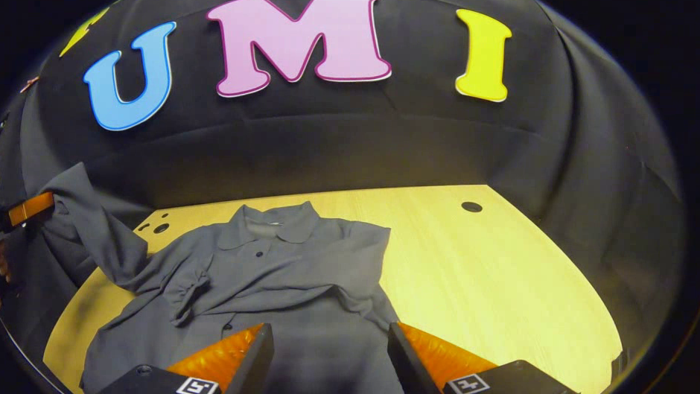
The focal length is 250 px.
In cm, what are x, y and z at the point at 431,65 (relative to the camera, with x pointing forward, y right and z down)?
(43.4, 18.5, -33.6)

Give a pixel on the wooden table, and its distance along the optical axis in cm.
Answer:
[490,281], 31.4 cm

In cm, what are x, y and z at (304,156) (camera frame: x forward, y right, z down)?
(57.2, -11.0, -11.3)

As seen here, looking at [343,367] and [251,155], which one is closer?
[343,367]

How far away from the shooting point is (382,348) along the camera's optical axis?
0.742 ft

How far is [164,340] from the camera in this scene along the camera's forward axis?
8.11 inches

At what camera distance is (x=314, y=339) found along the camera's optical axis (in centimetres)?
24.2

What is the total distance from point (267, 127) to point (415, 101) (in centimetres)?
33.8

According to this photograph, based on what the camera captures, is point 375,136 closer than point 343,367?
No

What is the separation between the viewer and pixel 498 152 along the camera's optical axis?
599 mm

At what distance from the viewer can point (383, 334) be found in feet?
0.806

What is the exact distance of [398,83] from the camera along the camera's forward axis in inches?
18.20

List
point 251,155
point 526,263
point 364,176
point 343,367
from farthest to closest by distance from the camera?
point 364,176
point 251,155
point 526,263
point 343,367

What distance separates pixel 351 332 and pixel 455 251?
25.2cm

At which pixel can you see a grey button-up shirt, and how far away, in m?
[289, 281], 0.294 m

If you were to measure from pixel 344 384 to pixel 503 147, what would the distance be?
728mm

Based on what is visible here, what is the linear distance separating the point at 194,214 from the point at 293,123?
41.8 centimetres

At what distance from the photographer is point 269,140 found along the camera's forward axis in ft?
1.732

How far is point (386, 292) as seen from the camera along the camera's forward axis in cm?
31.9
